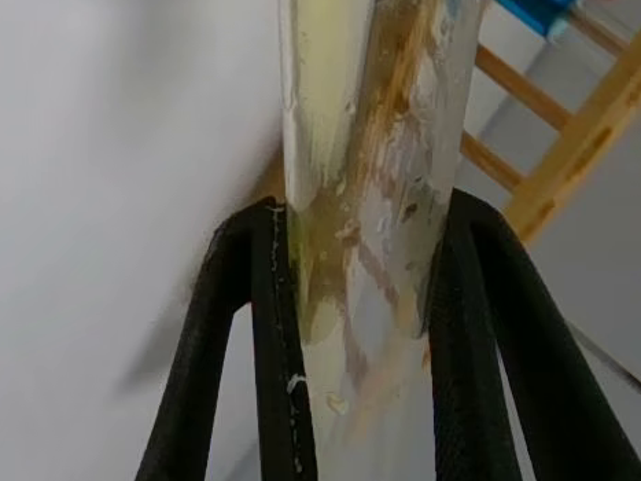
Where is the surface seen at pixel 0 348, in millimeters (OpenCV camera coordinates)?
(-99, 33, 271)

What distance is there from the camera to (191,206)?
305 millimetres

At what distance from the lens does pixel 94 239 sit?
270 mm

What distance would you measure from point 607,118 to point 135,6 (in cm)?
14.4

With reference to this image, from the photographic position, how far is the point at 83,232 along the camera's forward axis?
0.264 metres

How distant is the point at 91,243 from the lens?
0.895ft

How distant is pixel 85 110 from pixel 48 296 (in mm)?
72

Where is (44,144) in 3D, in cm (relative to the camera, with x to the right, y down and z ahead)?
(-7.0, -2.4, 22.3)

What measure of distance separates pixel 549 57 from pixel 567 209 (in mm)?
83

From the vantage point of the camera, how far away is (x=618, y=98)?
0.875 ft

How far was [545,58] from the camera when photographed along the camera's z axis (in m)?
0.494

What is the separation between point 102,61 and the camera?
8.58 inches

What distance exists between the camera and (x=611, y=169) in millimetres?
483

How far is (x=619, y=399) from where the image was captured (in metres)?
0.490

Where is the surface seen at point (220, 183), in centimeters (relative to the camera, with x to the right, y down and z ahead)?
(-3.5, -2.0, 31.0)
